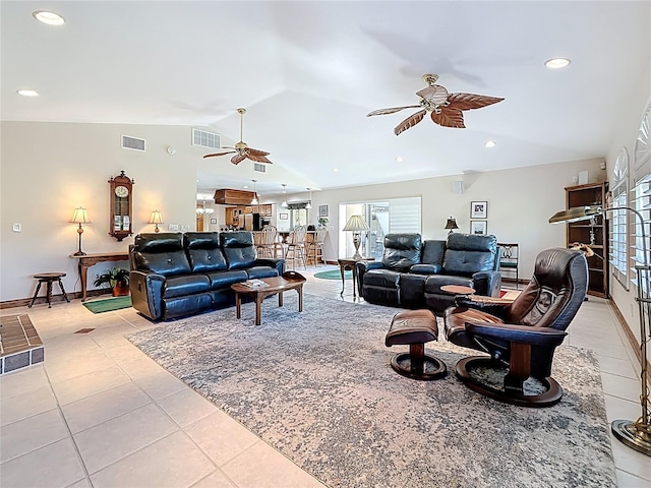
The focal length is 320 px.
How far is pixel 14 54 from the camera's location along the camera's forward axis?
9.37ft

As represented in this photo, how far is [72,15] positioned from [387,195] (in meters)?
7.07

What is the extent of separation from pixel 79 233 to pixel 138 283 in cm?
214

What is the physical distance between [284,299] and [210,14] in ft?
12.6

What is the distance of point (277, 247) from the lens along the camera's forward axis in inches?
370

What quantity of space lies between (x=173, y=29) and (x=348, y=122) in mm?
3277

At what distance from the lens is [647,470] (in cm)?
157

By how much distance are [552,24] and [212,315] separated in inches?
181

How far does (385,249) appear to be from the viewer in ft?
18.2

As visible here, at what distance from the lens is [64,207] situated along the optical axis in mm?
5199

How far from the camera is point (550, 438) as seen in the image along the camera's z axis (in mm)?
1794

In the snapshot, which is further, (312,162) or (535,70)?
(312,162)

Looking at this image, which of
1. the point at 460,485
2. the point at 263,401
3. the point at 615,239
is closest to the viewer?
the point at 460,485

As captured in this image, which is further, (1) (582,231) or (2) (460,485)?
(1) (582,231)

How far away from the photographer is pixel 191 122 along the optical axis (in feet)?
20.7

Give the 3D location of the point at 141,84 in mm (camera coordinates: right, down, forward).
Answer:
(-2300, -1994, 4055)

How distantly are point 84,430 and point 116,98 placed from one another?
4148 mm

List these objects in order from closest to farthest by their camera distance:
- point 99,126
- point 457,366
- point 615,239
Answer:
point 457,366, point 615,239, point 99,126

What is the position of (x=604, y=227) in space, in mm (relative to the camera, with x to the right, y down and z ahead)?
(4161, -250, 4824)

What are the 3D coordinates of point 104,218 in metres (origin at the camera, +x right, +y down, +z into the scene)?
(-3.84, -0.45, 5.62)

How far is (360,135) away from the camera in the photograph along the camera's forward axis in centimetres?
617

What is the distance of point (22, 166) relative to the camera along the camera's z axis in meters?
4.79

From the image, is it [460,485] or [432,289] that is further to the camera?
[432,289]
